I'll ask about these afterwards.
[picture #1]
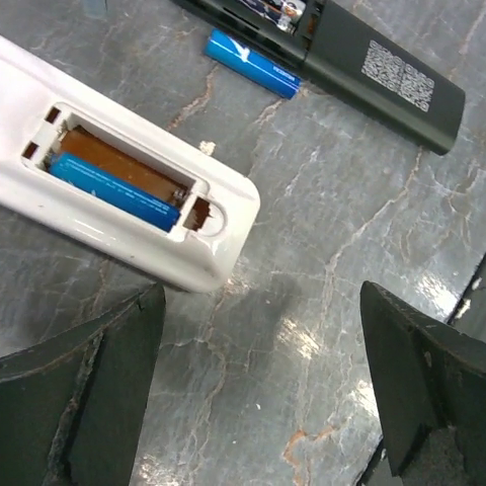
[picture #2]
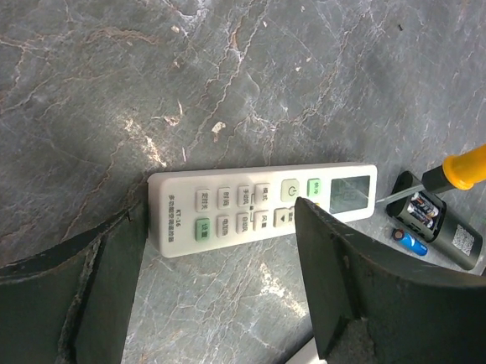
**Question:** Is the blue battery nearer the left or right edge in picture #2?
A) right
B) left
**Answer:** A

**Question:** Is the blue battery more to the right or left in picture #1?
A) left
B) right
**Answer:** A

